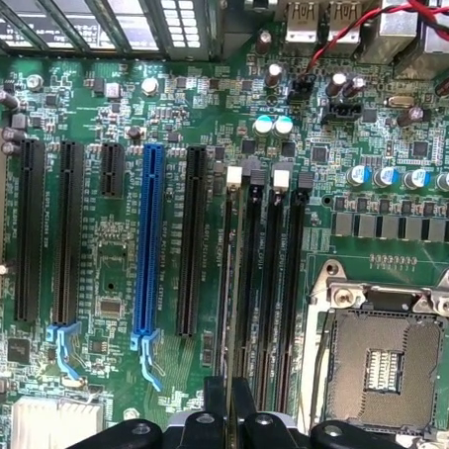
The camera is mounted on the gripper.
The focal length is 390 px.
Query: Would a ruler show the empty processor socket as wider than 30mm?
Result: yep
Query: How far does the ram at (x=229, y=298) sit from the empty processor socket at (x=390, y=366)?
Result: 84mm
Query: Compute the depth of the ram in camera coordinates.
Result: 190mm
